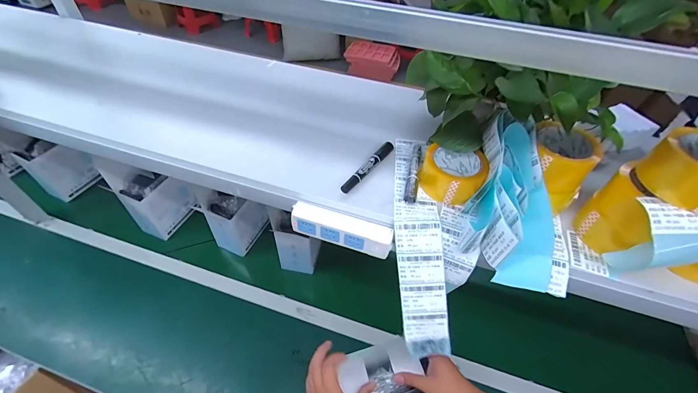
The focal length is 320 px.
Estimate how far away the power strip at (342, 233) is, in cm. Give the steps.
Opposite edges: (290, 214), (392, 244)
Real size across the view ≈ 17.6 cm
Apparent size = √((392 - 290)² + (244 - 214)²) = 106 px
Distance from the camera = focal length · real size / apparent size = 320 · 17.6 / 106 = 53.1 cm
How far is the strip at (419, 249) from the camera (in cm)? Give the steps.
Opposite edges: (410, 140), (427, 356)
Real size across the view ≈ 36.4 cm
Apparent size = √((427 - 410)² + (356 - 140)²) = 217 px
Distance from the camera = focal length · real size / apparent size = 320 · 36.4 / 217 = 53.7 cm
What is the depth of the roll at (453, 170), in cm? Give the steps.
Opposite edges: (418, 174), (488, 174)
Real size across the view ≈ 11.8 cm
Apparent size = 488 - 418 = 70 px
Distance from the camera = focal length · real size / apparent size = 320 · 11.8 / 70 = 53.9 cm
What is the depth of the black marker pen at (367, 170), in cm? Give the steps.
Opposite edges: (342, 192), (392, 142)
Real size across the view ≈ 12.3 cm
Apparent size = √((392 - 342)² + (192 - 142)²) = 71 px
Distance from the camera = focal length · real size / apparent size = 320 · 12.3 / 71 = 55.4 cm
